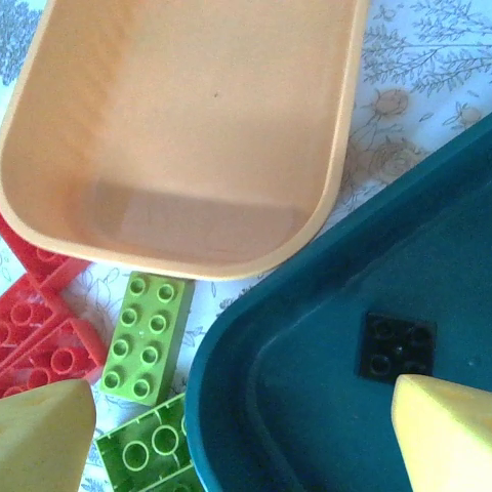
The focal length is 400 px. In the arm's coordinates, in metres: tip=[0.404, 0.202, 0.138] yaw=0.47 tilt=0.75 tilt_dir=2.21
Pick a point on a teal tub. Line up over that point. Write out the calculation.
Teal tub: pixel (247, 388)
Going straight down, the gripper lands at: (277, 382)
Gap right in the image ~ -0.015 m
Gap up in the image ~ -0.003 m
Image right, in the arm's axes = (cos(yaw), sin(yaw)) = (cos(0.47), sin(0.47)) = (0.892, 0.453)
Image up, in the arm's axes = (-sin(yaw), cos(yaw)) = (-0.453, 0.892)
Move = gap right * image right + gap up * image up = -0.015 * (0.892, 0.453) + (-0.003) * (-0.453, 0.892) = (-0.012, -0.009) m
New position = tip + move = (0.404, 0.202) + (-0.012, -0.009) = (0.392, 0.193) m
Length of the move = sqrt((-0.012)**2 + (-0.009)**2) = 0.015 m
Lined up before the move (within 0.02 m)? 0.015 < 0.02, so yes
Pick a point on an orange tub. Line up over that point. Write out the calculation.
Orange tub: pixel (187, 123)
Going straight down, the gripper lands at: (277, 382)
Gap right in the image ~ -0.050 m
Gap up in the image ~ 0.153 m
Image right, in the arm's axes = (cos(yaw), sin(yaw)) = (cos(0.47), sin(0.47)) = (0.892, 0.453)
Image up, in the arm's axes = (-sin(yaw), cos(yaw)) = (-0.453, 0.892)
Move = gap right * image right + gap up * image up = -0.050 * (0.892, 0.453) + 0.153 * (-0.453, 0.892) = (-0.114, 0.114) m
New position = tip + move = (0.404, 0.202) + (-0.114, 0.114) = (0.290, 0.316) m
Length of the move = sqrt((-0.114)**2 + 0.114**2) = 0.161 m
Lined up before the move (within 0.02 m)? 0.161 >= 0.02, so no
